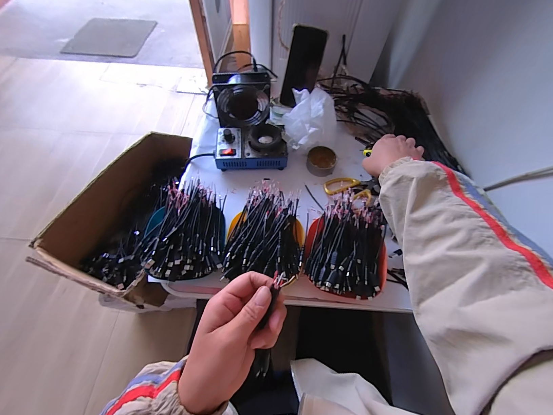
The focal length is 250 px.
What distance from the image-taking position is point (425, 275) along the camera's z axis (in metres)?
0.285

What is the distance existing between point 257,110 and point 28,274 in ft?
3.473

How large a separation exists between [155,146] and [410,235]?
0.773m

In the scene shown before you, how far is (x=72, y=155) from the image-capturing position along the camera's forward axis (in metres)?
1.193

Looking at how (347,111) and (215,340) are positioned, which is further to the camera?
(347,111)

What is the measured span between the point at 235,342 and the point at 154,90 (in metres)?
1.582

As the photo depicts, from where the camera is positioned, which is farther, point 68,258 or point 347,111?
point 68,258

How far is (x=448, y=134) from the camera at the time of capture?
0.596m

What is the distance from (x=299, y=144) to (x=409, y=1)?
0.721 metres

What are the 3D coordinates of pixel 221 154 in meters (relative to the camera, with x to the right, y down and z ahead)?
(-0.115, -0.110, 0.507)

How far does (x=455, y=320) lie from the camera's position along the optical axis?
238mm

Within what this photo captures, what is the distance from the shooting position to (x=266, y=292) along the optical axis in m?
0.244

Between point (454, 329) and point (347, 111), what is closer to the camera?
point (454, 329)

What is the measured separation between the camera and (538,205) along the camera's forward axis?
1.243ft

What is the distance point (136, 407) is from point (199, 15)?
4.386ft

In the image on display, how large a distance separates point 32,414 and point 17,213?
2.543 feet

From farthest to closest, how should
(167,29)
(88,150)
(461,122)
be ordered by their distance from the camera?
(167,29)
(88,150)
(461,122)

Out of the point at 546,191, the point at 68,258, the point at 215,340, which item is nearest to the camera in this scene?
the point at 215,340

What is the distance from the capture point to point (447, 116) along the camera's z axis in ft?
1.965

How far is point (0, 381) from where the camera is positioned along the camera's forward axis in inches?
29.51

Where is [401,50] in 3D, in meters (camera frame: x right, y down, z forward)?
(0.434, -0.545, 0.857)

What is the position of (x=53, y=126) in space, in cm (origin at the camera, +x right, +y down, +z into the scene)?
(-113.7, -40.9, 125.0)

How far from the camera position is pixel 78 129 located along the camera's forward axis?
4.159 ft
